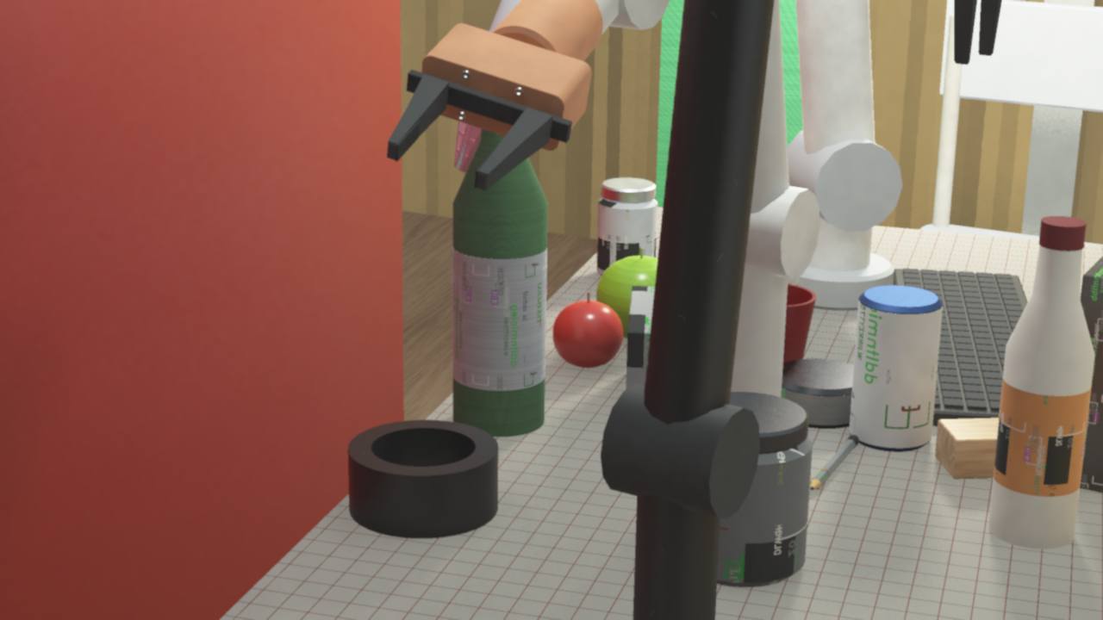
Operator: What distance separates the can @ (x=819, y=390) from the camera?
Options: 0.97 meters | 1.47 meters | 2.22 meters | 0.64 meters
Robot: 1.47 meters
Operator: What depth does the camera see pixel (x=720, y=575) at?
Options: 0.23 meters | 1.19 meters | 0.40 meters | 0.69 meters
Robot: 1.19 meters
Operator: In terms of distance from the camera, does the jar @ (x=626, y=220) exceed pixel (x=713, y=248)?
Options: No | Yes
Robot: Yes
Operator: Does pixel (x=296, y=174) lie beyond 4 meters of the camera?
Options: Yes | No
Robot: No
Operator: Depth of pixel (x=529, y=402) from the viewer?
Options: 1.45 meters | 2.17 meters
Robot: 1.45 meters
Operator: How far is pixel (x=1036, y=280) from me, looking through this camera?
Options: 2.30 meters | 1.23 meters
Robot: 1.23 meters
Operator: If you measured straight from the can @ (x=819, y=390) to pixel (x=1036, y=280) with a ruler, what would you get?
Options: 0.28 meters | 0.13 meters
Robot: 0.28 meters
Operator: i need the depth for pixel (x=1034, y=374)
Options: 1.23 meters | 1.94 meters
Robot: 1.23 meters
